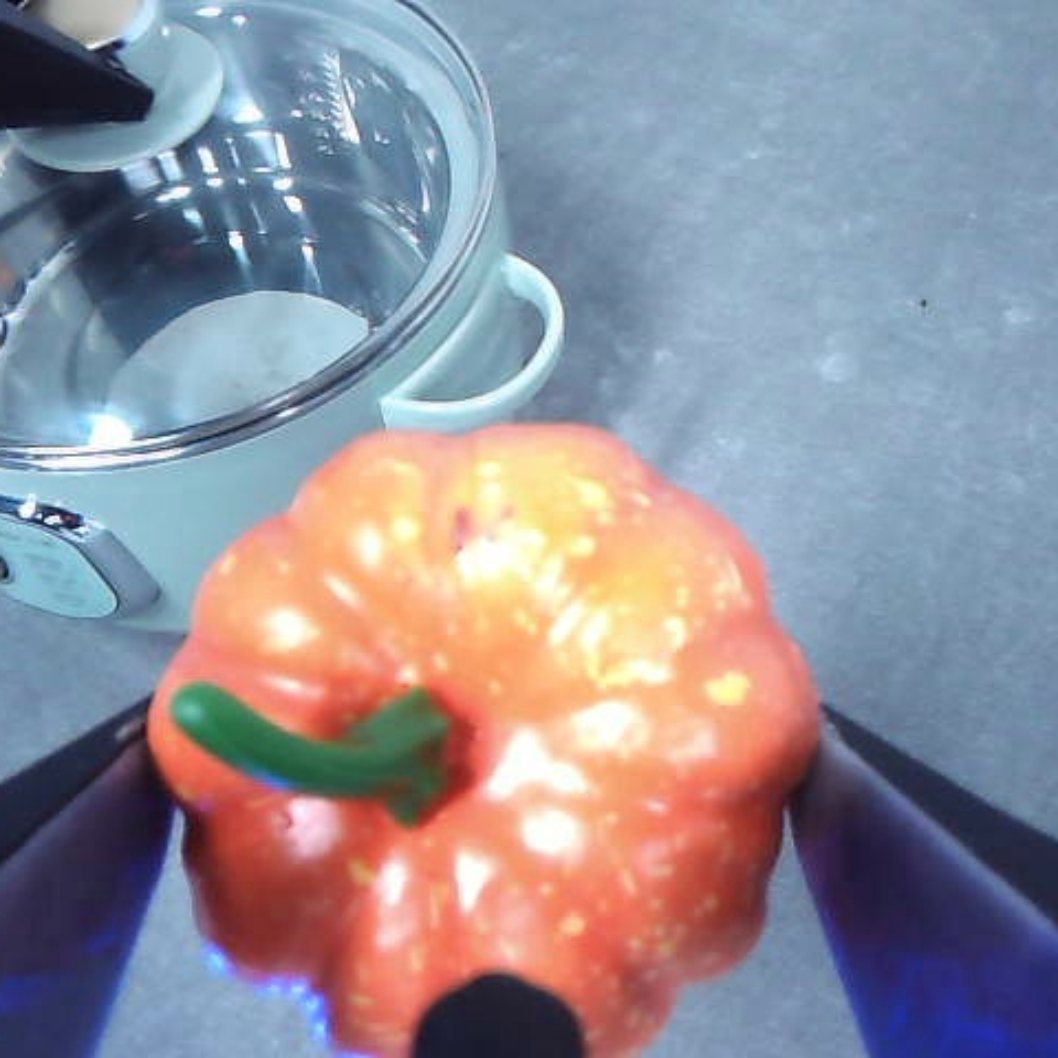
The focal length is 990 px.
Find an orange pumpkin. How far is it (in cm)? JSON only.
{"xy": [510, 730], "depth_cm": 9.7}
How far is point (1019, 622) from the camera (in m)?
0.39
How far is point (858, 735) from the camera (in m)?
0.10
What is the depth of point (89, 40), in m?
0.29
